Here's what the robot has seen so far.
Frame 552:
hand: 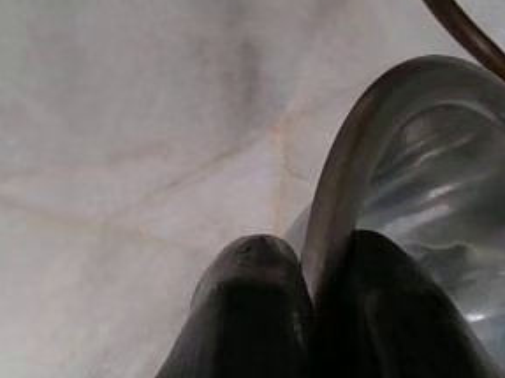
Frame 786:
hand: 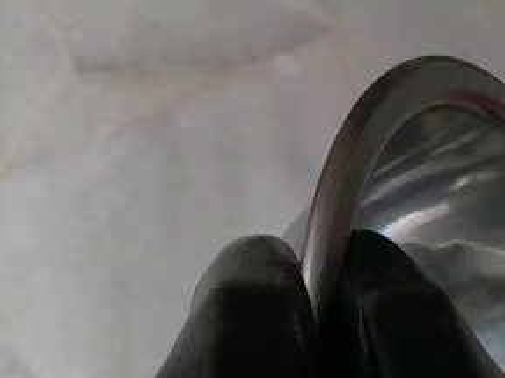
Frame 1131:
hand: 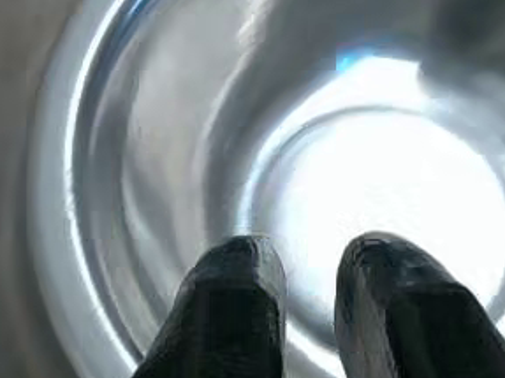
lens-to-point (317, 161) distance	152 mm
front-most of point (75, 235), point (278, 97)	point (75, 235)
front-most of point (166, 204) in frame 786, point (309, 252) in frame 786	point (309, 252) in frame 786
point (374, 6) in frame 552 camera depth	780 mm
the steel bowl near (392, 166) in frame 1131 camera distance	153 mm
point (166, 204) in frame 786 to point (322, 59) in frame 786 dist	221 mm
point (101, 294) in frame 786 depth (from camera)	666 mm
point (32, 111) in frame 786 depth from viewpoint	691 mm
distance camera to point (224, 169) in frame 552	714 mm
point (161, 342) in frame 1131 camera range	74 mm
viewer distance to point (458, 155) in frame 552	154 mm
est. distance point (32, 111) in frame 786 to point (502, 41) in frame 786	501 mm
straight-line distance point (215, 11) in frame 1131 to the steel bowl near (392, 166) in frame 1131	50 mm
